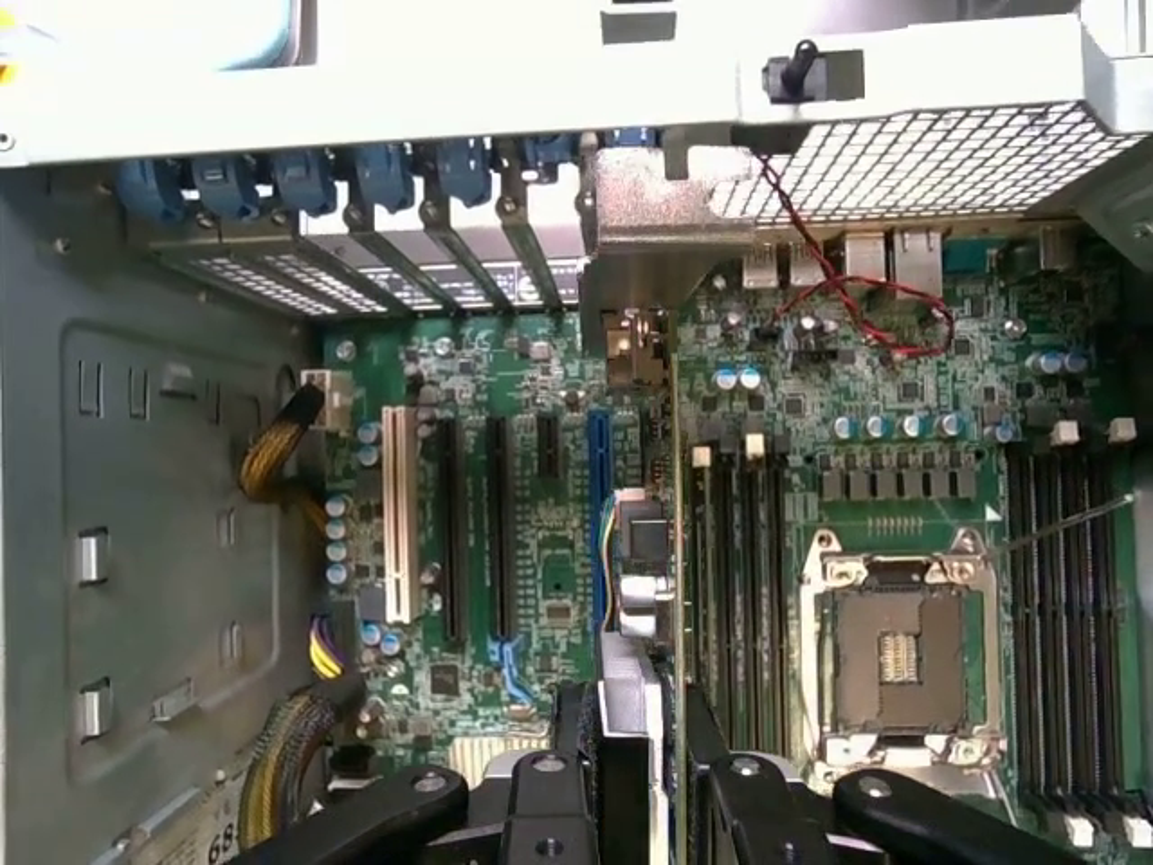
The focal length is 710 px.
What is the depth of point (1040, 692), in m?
0.275
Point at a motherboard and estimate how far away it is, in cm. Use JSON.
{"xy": [543, 595], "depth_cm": 29.2}
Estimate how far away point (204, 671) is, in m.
0.223
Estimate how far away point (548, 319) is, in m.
0.294
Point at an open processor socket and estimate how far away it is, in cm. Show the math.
Location: (894, 658)
Edge pixels: (802, 663), (1000, 663)
Apparent size = 1000 − 802 = 198 px
Real size ≈ 7.7 cm
Distance from the camera = focal length × real size ÷ apparent size = 710 × 7.7 ÷ 198 = 27.6 cm
